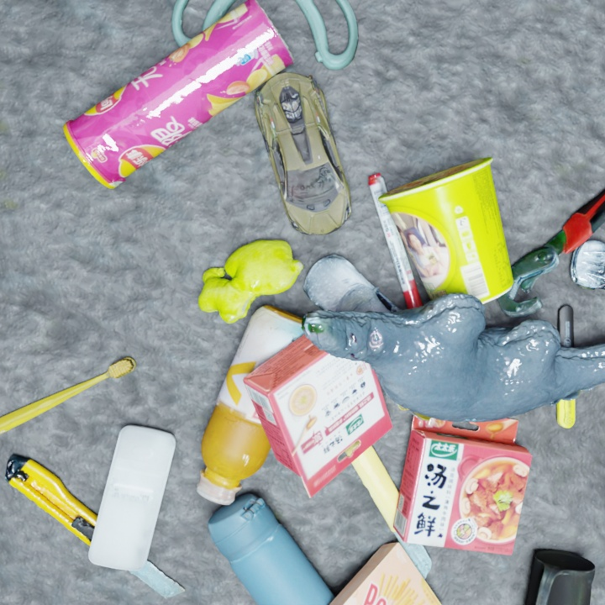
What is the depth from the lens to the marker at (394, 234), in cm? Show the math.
Edges: (373, 173), (415, 307)
Physical size parallel to the image plane ≈ 13.9 cm
Apparent size = √((415 - 373)² + (307 - 173)²) = 140 px
Focal length ≈ 770 px
Depth = focal length × physical size / apparent size = 770 × 13.9 / 140 = 76.5 cm
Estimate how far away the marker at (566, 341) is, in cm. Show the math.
Edges: (565, 304), (565, 429)
Physical size parallel to the image plane ≈ 12.6 cm
Apparent size = 429 - 304 = 125 px
Depth = focal length × physical size / apparent size = 770 × 12.6 / 125 = 77.6 cm
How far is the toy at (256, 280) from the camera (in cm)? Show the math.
Edges: (199, 308), (291, 248)
Physical size parallel to the image plane ≈ 10.5 cm
Apparent size = √((291 - 199)² + (308 - 248)²) = 110 px
Depth = focal length × physical size / apparent size = 770 × 10.5 / 110 = 73.5 cm
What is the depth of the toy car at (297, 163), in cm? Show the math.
Edges: (280, 73), (324, 234)
Physical size parallel to the image plane ≈ 16.1 cm
Apparent size = √((324 - 280)² + (234 - 73)²) = 167 px
Depth = focal length × physical size / apparent size = 770 × 16.1 / 167 = 74.2 cm
